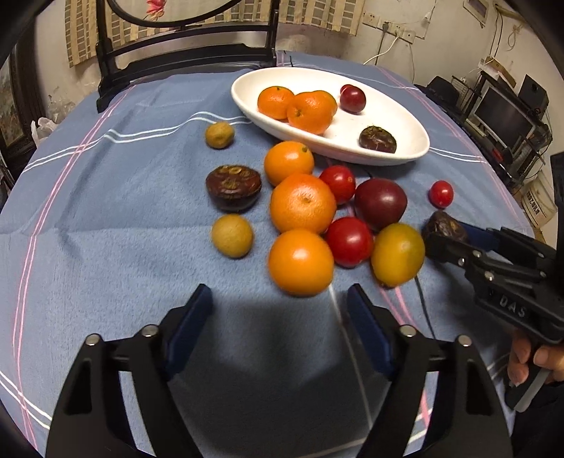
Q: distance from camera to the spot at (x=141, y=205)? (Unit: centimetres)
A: 14.8 centimeters
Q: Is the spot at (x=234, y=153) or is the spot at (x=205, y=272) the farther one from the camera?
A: the spot at (x=234, y=153)
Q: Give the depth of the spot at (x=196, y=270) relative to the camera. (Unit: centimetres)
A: 12.7 centimeters
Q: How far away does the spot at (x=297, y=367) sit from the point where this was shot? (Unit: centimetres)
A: 10.1 centimeters
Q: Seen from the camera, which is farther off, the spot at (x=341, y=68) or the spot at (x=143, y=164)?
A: the spot at (x=341, y=68)
